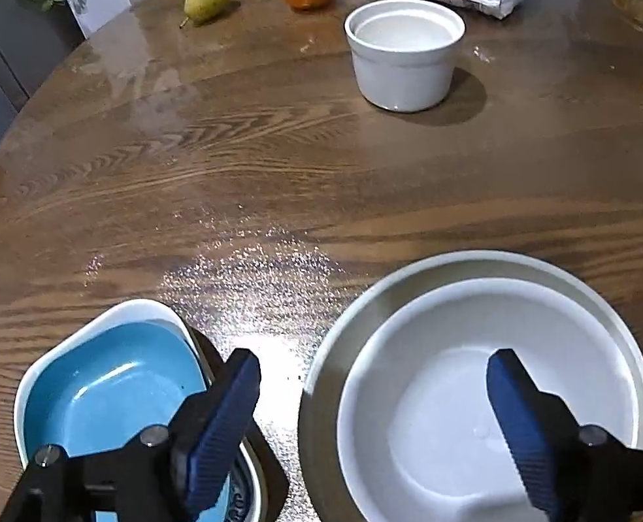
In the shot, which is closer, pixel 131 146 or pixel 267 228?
pixel 267 228

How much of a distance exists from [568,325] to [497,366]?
62 millimetres

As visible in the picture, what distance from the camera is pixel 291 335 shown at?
21.5cm

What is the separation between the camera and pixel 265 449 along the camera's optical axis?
0.613ft

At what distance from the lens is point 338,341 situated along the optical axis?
0.492 feet

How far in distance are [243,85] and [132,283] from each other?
197 millimetres

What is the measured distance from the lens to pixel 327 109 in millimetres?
297

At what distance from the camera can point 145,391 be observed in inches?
7.85

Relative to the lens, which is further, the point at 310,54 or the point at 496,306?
the point at 310,54

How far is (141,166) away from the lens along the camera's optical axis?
0.991 feet

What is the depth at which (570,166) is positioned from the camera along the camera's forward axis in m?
0.24

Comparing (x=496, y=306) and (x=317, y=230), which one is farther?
(x=317, y=230)

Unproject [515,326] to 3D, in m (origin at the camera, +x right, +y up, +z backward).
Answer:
(0.081, -0.028, -0.153)

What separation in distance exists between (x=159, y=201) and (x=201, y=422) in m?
0.23

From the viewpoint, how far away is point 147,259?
25.5 cm

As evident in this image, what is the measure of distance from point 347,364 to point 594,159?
0.787 ft

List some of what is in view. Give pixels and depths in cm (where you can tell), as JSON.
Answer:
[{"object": "tall white ramekin", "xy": [407, 55], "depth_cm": 22.6}, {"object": "white ceramic bowl", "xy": [482, 414]}, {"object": "wider white bowl", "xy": [626, 342], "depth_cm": 12.5}]

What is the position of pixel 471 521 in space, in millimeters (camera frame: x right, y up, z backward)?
(55, -104, -126)
